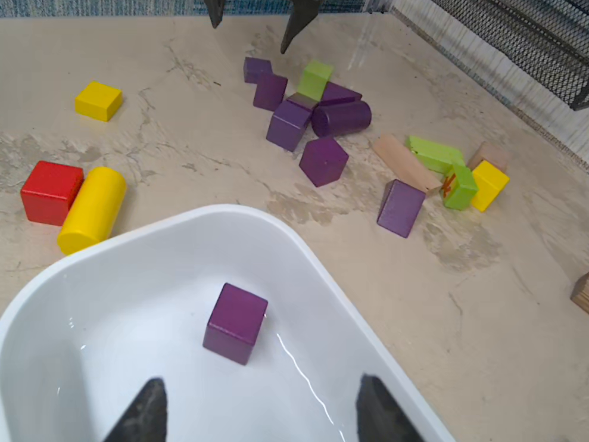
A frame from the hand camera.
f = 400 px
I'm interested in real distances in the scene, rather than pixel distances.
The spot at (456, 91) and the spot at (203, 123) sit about fifteen inches from each other.
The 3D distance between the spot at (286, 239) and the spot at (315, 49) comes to fifteen inches.
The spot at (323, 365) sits ten inches from the camera.
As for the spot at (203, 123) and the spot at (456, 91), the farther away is the spot at (456, 91).
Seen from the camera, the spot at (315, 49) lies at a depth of twenty-one inches.
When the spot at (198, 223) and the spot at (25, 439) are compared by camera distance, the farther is the spot at (198, 223).
